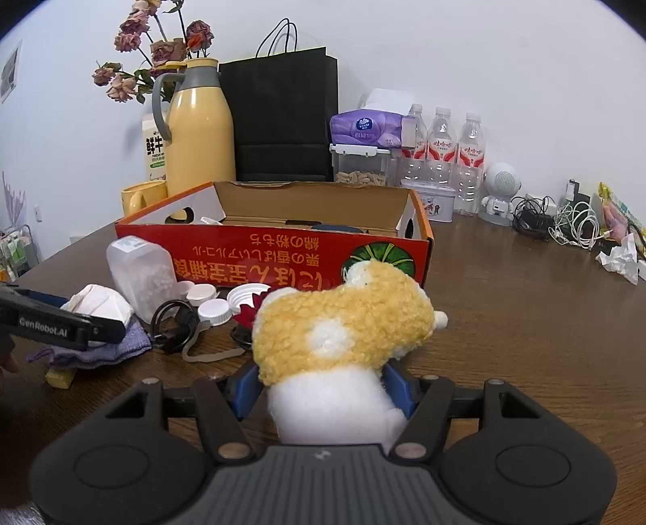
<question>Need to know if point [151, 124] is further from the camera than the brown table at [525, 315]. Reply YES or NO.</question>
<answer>YES</answer>
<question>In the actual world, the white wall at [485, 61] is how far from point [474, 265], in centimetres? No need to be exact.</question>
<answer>~49 centimetres</answer>
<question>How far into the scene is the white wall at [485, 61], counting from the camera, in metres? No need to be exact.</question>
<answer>~0.43 metres</answer>
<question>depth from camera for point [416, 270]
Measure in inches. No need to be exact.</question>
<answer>~9 inches</answer>
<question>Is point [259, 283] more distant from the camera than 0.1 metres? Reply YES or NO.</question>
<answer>YES</answer>
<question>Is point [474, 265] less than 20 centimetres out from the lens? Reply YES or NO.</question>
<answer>NO</answer>
